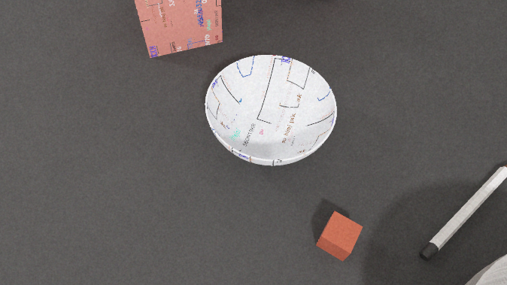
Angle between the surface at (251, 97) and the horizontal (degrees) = 48
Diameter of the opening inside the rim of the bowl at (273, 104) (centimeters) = 10.5
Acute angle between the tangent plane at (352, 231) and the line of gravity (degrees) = 90
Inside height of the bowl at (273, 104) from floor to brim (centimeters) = 4.4
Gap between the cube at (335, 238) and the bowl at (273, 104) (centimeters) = 4.6
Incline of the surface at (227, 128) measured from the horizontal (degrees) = 50
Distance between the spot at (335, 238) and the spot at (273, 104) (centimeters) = 13.8
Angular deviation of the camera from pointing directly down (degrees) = 31
